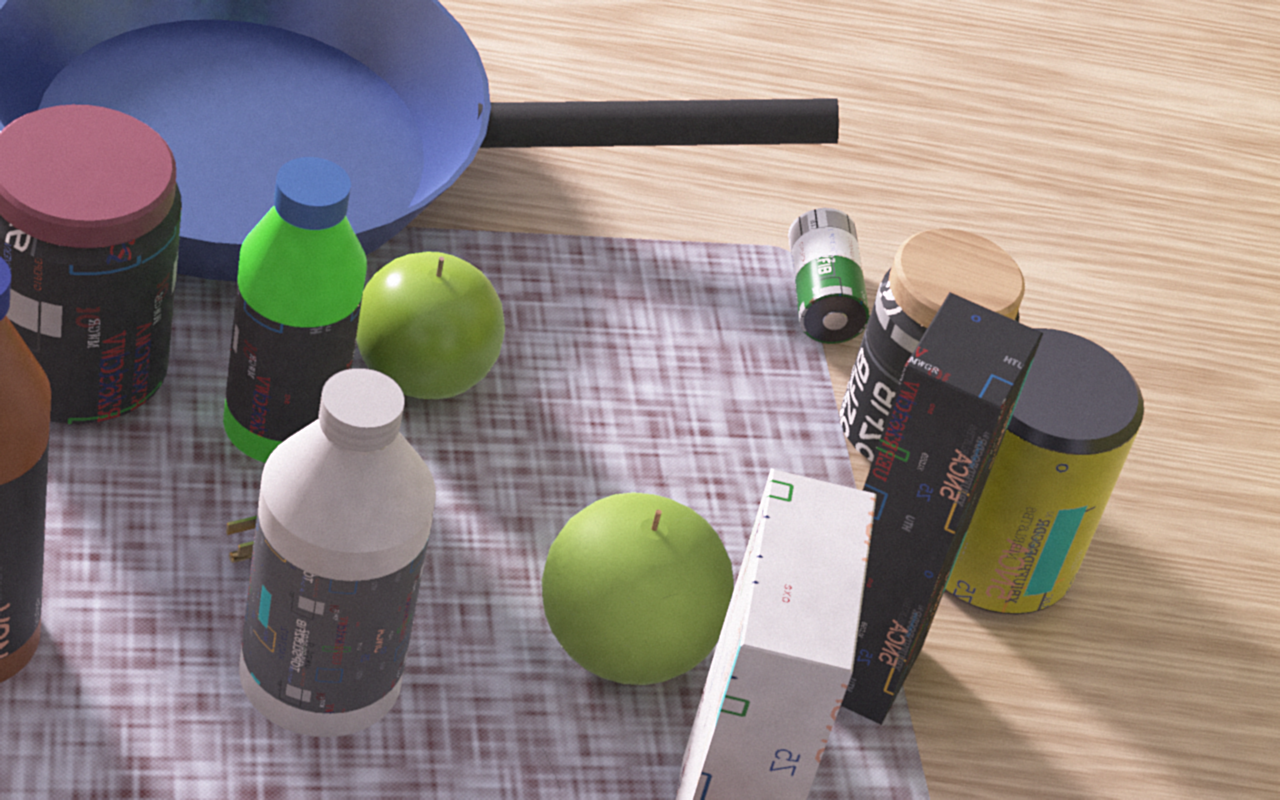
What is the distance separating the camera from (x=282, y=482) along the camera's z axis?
1045mm

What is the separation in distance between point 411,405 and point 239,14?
10.82 inches

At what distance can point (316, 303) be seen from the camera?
114.8 cm

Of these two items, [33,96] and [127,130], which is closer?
[127,130]

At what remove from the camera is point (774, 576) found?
982mm

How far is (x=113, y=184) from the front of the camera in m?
1.15

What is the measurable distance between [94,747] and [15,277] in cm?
19.9

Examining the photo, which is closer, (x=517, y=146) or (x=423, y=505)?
(x=423, y=505)

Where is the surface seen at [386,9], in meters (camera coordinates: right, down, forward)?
(-0.127, -0.195, 1.404)

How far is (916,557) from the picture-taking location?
3.619ft

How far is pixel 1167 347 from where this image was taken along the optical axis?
1374 millimetres

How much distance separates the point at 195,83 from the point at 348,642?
15.96 inches

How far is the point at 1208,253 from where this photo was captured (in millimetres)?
1432

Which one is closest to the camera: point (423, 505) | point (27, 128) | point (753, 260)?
point (423, 505)

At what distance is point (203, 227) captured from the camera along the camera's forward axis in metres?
1.31

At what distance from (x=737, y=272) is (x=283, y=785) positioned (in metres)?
0.38

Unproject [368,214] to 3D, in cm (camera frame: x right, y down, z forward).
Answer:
(-12.9, -8.8, 133.3)
